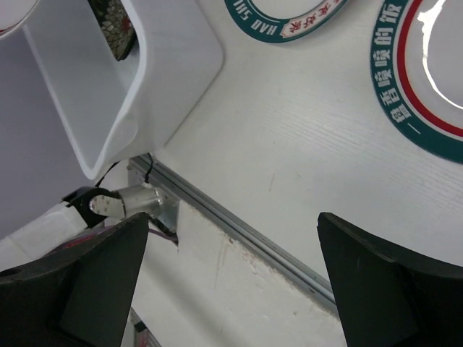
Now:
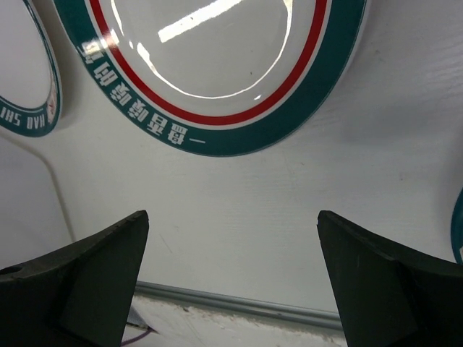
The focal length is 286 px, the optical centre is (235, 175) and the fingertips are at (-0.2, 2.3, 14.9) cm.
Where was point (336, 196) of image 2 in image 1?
out of view
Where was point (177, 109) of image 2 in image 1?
[414, 96]
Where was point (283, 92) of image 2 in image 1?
out of view
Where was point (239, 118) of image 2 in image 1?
out of view
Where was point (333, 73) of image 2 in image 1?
out of view
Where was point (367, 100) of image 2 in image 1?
out of view
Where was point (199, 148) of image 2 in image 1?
[412, 135]
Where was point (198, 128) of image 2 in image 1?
[421, 120]
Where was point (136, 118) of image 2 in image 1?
[377, 82]
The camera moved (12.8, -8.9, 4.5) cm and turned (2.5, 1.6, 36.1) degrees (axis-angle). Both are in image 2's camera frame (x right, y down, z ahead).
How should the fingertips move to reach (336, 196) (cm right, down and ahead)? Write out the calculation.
Match in image 1: out of view, so can't triangulate
Estimated depth ~ 20.7 cm
Right of the camera = (x - centre x) * depth / focal length = (336 - 235) * 20.7 / 286 = 7.3 cm
Down from the camera = (y - centre y) * depth / focal length = (196 - 175) * 20.7 / 286 = 1.5 cm
Offset = (right, down, depth) - fingertips = (7.3, 1.5, 20.7) - (-0.2, 2.3, 14.9) = (7.5, -0.8, 5.8) cm
Would the fingertips close on that exact spot? no
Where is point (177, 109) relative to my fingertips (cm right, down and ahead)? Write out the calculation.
Match in image 1: (414, 96)
Lens distortion: small
Corrected for the turn = (414, 96) rotated by (-2.5, -1.6, -36.1) degrees = (326, 25)
Parallax in x = 326 - 177 = 149 px
Pixels from centre = 326 - 235 = 91 px
Depth = (focal length * move right - pixels from centre * move ahead) / parallax = (286 * 12.8 - 91 * 4.5) / 149 = (3660.8 - 409.5) / 149 = 3251.3 / 149 = 21.8 cm
Right of the camera = (x - centre x) * depth / focal length = (177 - 235) * 21.8 / 286 = -4.4 cm
Down from the camera = (y - centre y) * depth / focal length = (109 - 175) * 21.8 / 286 = -5.0 cm
Offset = (right, down, depth) - fingertips = (-4.4, -5.0, 21.8) - (-0.2, 2.3, 14.9) = (-4.2, -7.3, 6.9) cm
Would the fingertips close on that exact spot? no
